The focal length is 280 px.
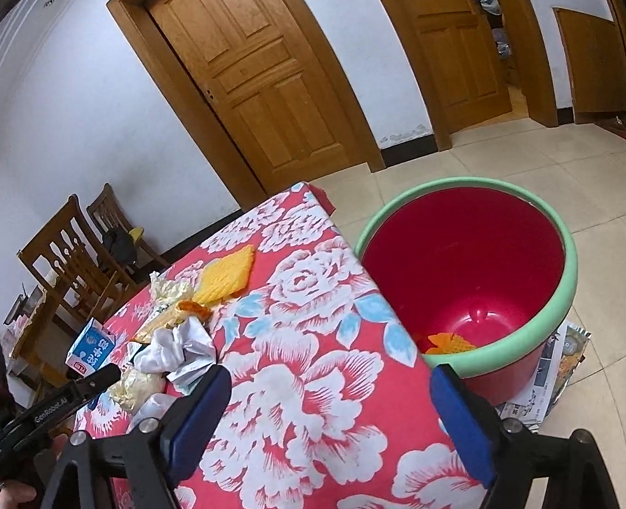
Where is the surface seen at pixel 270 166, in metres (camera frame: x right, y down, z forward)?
(-0.310, -0.649, 1.996)

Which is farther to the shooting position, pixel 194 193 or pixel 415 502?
pixel 194 193

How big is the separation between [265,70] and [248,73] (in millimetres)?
117

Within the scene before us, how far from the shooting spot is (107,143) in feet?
5.126

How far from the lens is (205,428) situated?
8.1cm

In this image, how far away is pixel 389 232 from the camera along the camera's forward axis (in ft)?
1.162

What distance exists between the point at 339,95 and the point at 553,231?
4.913 feet

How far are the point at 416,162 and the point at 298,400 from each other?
165.6 cm

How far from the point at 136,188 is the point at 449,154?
85.26 inches

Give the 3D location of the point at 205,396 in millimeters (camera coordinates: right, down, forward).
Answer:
(-40, 49, 87)

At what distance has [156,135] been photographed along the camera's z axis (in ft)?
5.138

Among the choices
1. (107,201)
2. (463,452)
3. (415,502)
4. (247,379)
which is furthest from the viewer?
(107,201)

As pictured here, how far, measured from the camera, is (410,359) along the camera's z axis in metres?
0.164

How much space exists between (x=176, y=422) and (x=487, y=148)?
1824 mm

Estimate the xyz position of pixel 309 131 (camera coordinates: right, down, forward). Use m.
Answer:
(-0.032, -0.837, 1.794)

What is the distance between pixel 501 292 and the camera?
380mm

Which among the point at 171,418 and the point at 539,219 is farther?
the point at 539,219

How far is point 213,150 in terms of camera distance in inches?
66.40

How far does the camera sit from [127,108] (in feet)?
4.661

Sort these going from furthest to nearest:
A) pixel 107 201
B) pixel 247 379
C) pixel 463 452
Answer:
pixel 107 201 → pixel 247 379 → pixel 463 452

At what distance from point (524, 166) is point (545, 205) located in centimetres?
129.8

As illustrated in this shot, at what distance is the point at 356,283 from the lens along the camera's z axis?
23.9 centimetres

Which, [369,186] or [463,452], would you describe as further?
[369,186]
